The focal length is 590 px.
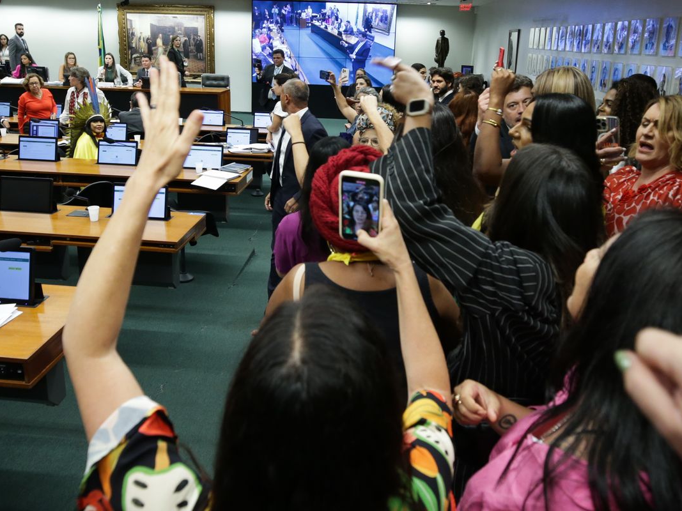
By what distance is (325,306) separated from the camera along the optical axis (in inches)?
31.6

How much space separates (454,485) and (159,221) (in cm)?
365

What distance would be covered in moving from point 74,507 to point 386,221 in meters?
2.34

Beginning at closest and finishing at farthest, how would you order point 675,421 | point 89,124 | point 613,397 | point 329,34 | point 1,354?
point 675,421 → point 613,397 → point 1,354 → point 89,124 → point 329,34

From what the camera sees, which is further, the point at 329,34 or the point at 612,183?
the point at 329,34

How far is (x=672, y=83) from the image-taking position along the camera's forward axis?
206 inches

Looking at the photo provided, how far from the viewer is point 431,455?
2.84 ft

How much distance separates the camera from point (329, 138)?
2.89 meters

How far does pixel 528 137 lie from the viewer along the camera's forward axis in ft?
8.53

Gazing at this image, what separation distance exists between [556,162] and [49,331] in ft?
7.79

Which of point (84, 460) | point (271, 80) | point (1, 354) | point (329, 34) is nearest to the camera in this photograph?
point (1, 354)

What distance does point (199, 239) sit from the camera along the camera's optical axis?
631cm

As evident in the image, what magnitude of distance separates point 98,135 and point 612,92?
17.6ft

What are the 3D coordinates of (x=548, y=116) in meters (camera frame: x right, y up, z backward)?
(0.82, 0.55, -2.26)

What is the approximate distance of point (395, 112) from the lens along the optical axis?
162 inches

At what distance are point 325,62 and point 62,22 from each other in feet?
21.8

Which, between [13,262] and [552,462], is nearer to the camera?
[552,462]

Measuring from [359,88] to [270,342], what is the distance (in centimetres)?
729

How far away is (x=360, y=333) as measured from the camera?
30.8 inches

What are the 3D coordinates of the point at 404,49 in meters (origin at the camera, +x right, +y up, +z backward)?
(1.71, 5.51, -15.66)

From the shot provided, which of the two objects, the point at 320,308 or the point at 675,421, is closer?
the point at 675,421

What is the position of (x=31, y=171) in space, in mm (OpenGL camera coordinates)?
(-2935, 803, -5863)

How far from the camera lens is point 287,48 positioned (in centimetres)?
1510
